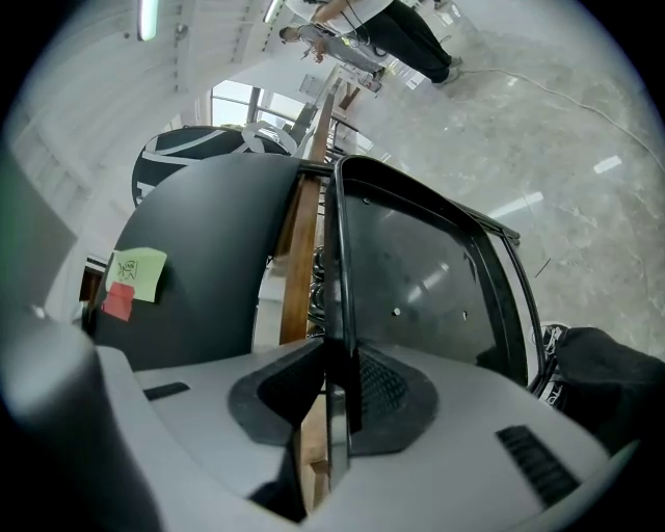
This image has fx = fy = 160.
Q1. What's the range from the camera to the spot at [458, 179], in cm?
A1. 65.2

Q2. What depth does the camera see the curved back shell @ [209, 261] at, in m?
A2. 0.138

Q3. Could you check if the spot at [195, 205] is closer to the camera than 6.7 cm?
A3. no

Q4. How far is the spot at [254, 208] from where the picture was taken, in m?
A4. 0.167

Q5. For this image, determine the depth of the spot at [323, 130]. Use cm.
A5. 29.1

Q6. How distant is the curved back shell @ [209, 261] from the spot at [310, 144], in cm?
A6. 27.6

